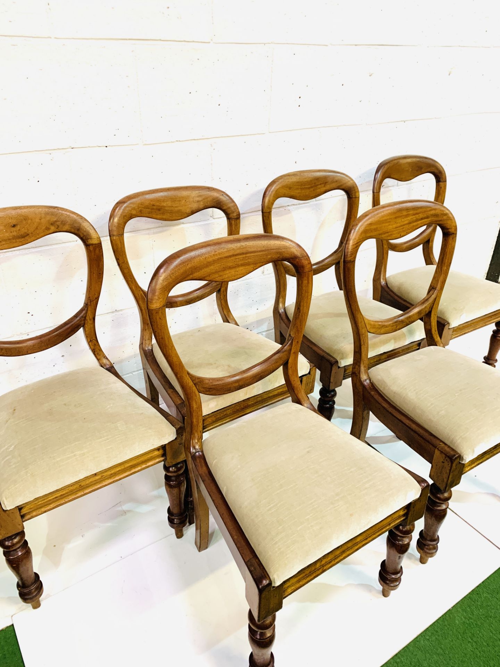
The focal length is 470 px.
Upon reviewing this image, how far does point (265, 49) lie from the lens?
1.50 m

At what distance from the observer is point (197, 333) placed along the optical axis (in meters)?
1.52

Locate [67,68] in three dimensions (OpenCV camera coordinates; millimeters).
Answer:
(-479, -697, 1238)

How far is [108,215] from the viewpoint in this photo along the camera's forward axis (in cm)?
147

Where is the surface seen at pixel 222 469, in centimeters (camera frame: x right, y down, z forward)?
(-6, 31, 109)

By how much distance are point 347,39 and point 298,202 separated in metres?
0.57

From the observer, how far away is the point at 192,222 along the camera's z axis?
1629 millimetres

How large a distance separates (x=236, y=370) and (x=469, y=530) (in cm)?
92

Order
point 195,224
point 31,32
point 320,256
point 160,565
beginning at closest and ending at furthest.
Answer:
1. point 31,32
2. point 160,565
3. point 195,224
4. point 320,256

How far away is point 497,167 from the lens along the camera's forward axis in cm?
245

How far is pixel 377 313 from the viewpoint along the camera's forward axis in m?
1.67

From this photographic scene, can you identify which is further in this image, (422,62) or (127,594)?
(422,62)

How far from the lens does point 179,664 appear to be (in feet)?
3.79

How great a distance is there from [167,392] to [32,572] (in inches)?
22.4

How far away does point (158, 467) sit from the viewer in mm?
1736

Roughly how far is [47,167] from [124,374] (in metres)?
0.77

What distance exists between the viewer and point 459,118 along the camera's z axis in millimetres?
2145

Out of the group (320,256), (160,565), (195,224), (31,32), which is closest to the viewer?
(31,32)

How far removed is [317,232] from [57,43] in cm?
113

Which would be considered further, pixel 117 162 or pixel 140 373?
pixel 140 373

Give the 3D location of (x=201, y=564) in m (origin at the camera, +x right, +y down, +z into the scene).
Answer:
(-0.14, 0.68, 1.39)

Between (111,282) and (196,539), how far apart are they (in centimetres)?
85

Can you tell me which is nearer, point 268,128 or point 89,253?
point 89,253
